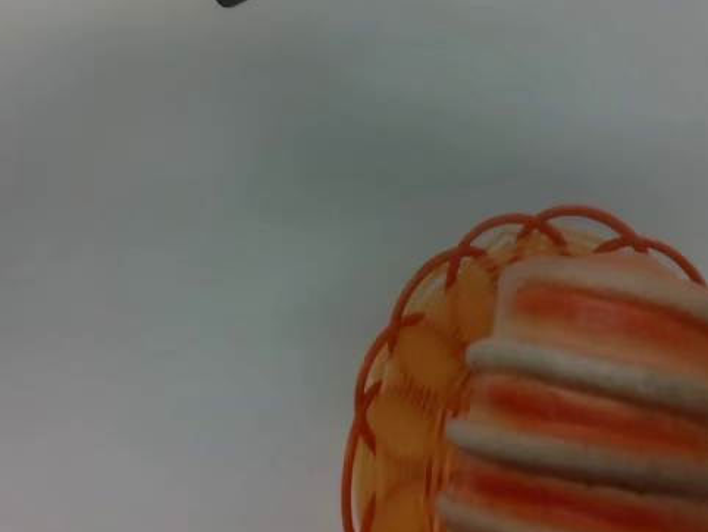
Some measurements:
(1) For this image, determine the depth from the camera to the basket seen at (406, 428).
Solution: About 272 mm
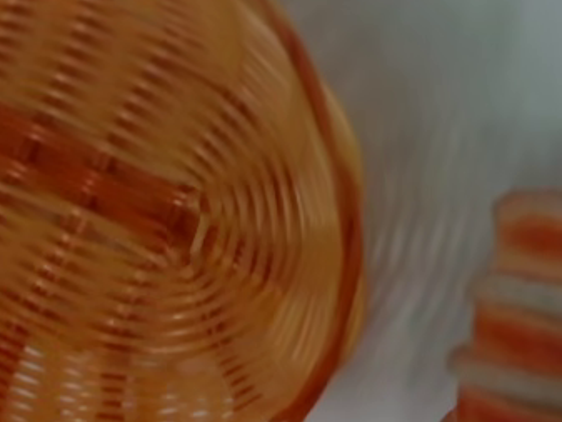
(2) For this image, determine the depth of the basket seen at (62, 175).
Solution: About 262 mm
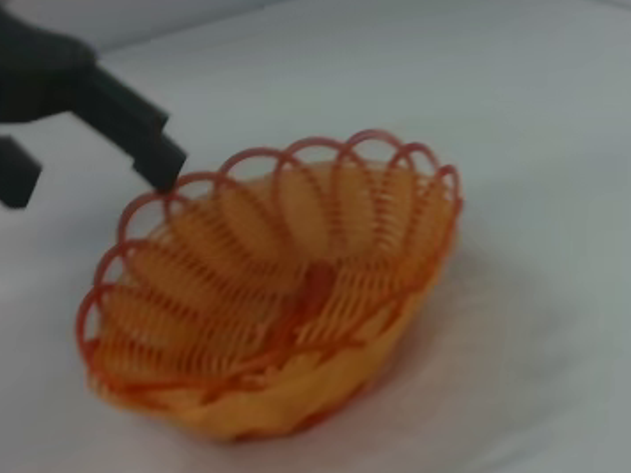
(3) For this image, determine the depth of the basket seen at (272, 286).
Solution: About 440 mm
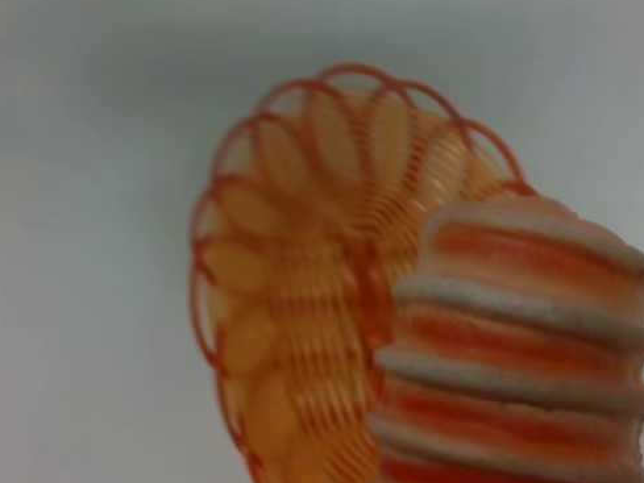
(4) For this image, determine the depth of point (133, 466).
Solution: About 299 mm
